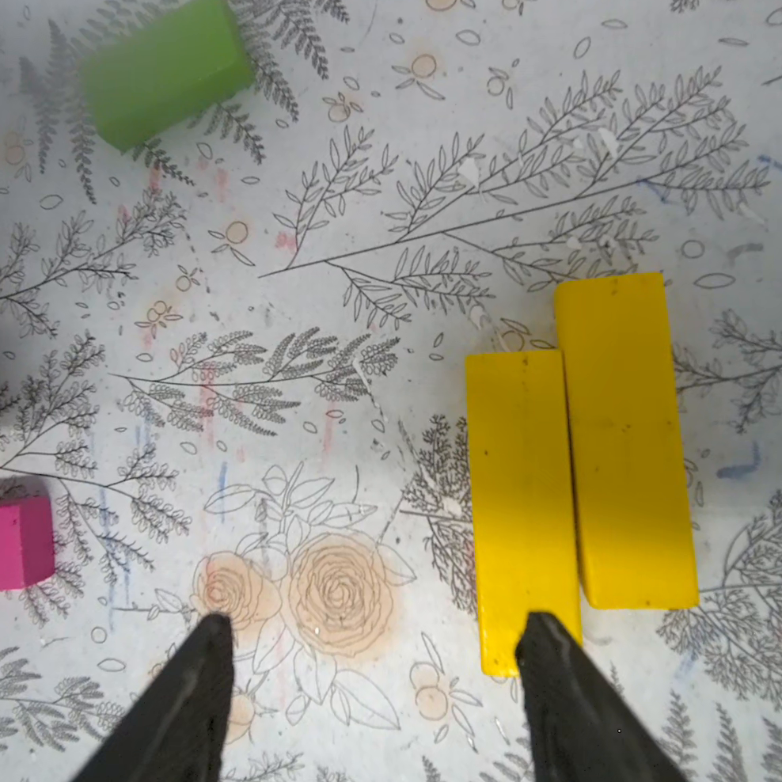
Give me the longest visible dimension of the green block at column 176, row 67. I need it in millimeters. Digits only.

63

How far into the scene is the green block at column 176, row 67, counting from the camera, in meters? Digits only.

0.195

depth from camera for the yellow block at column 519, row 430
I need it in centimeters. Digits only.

16.3

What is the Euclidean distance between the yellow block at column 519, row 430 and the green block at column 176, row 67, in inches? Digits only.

6.7

